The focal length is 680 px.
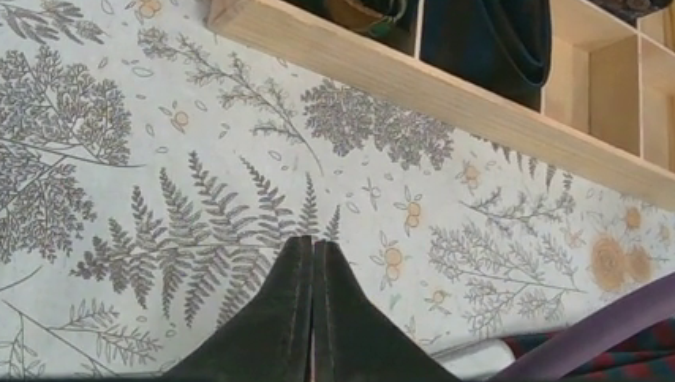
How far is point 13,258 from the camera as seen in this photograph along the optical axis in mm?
309

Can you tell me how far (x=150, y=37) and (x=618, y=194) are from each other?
39.9 centimetres

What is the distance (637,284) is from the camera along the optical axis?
0.559m

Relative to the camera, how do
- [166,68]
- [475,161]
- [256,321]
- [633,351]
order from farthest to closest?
1. [633,351]
2. [475,161]
3. [166,68]
4. [256,321]

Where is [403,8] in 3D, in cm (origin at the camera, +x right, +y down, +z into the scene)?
(3.6, -9.9, 36.7)

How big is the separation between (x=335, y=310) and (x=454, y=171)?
0.376m

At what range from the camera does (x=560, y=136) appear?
1.546ft

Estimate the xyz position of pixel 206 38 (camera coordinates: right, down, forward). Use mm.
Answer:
(-75, -87, 383)

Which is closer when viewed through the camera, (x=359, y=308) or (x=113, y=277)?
(x=359, y=308)

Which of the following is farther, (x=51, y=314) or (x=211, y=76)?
(x=211, y=76)

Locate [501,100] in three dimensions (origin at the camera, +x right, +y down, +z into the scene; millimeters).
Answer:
(104, -58, 432)

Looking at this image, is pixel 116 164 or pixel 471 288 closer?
pixel 116 164

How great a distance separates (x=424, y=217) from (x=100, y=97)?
0.215 metres

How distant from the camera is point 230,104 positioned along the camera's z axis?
1.259ft

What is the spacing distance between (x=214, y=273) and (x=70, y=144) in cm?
9.8

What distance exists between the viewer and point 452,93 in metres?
0.425

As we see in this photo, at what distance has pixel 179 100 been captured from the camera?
0.367m

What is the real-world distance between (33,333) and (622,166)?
415mm

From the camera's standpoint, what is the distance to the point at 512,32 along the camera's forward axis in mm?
410

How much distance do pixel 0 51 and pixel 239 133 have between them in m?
0.128

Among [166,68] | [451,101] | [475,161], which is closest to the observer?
[166,68]

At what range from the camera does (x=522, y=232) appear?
0.495m

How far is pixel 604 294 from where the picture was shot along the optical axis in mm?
533
